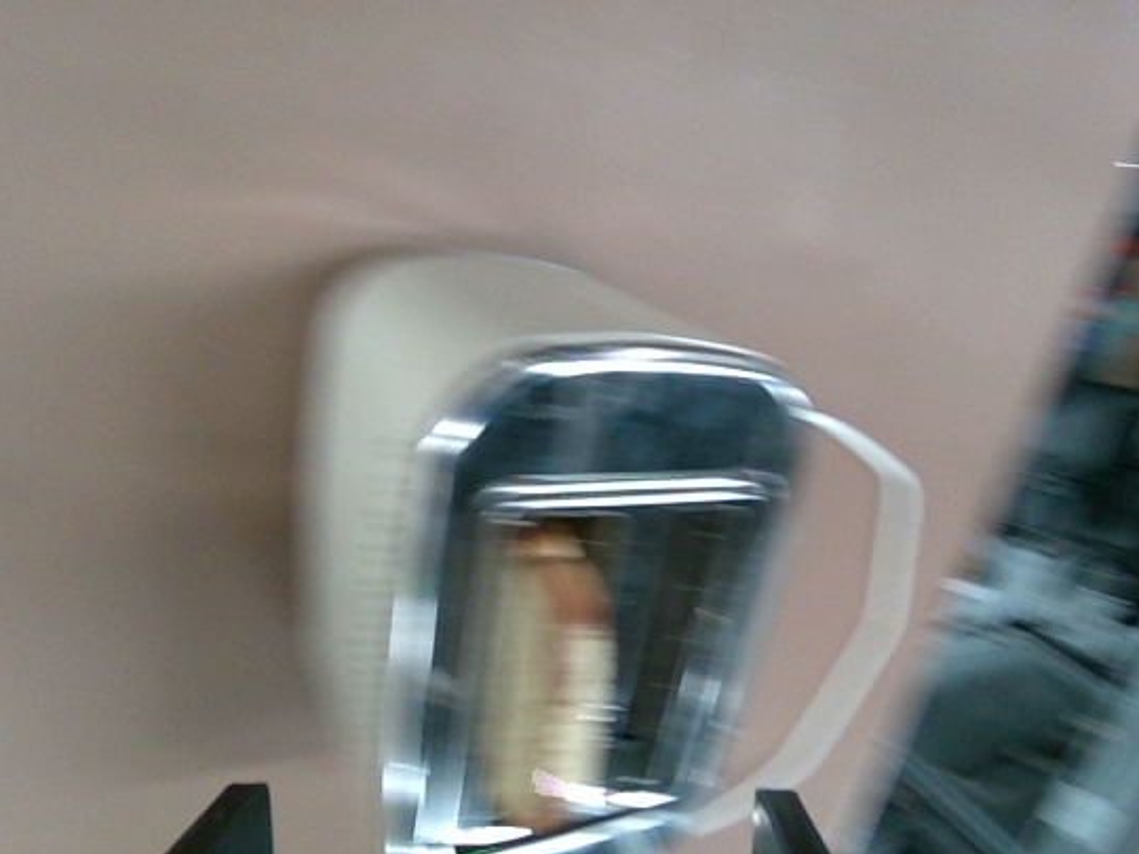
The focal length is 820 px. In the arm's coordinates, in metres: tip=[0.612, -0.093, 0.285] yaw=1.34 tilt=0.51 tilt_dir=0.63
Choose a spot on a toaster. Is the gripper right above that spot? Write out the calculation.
Toaster: at (570, 593)
Going straight down, the gripper lands at: (370, 510)
Error right in the picture ≈ 0.055 m
Error up in the picture ≈ -0.020 m
Picture right, in the arm's axes = (cos(yaw), sin(yaw)) = (cos(1.34), sin(1.34)) = (0.229, 0.973)
Picture up, in the arm's axes = (-sin(yaw), cos(yaw)) = (-0.973, 0.229)
Move = error right × picture right + error up × picture up = 0.055 × (0.229, 0.973) + (-0.020) × (-0.973, 0.229) = (0.032, 0.049) m
Target = tip + move = (0.612, -0.093) + (0.032, 0.049) = (0.644, -0.044) m
Length of the move = √(0.032² + 0.049²) = 0.059 m
Lined up (within 0.02 m)? 0.059 ≥ 0.02, so no
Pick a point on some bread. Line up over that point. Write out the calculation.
Bread: at (545, 675)
Going straight down, the gripper lands at: (370, 510)
Error right in the picture ≈ 0.045 m
Error up in the picture ≈ -0.052 m
Picture right, in the arm's axes = (cos(yaw), sin(yaw)) = (cos(1.34), sin(1.34)) = (0.229, 0.973)
Picture up, in the arm's axes = (-sin(yaw), cos(yaw)) = (-0.973, 0.229)
Move = error right × picture right + error up × picture up = 0.045 × (0.229, 0.973) + (-0.052) × (-0.973, 0.229) = (0.061, 0.032) m
Target = tip + move = (0.612, -0.093) + (0.061, 0.032) = (0.673, -0.061) m
Length of the move = √(0.061² + 0.032²) = 0.069 m
Lined up to begin with (within 0.02 m)? 0.069 ≥ 0.02, so no
